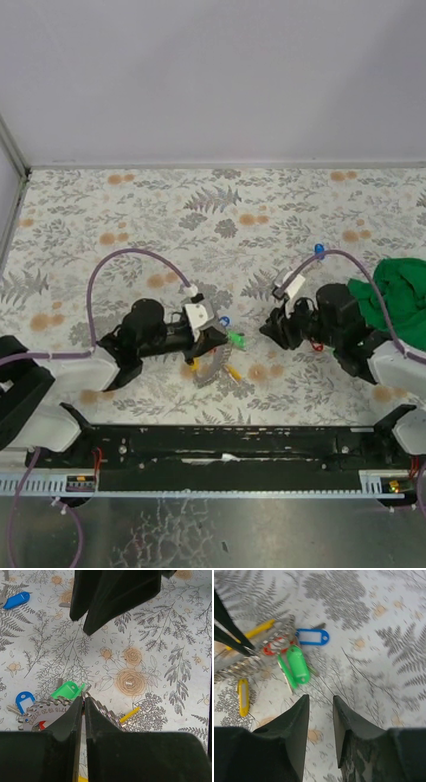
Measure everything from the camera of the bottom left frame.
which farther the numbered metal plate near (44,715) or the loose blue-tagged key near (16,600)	the loose blue-tagged key
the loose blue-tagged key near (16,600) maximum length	4.8 centimetres
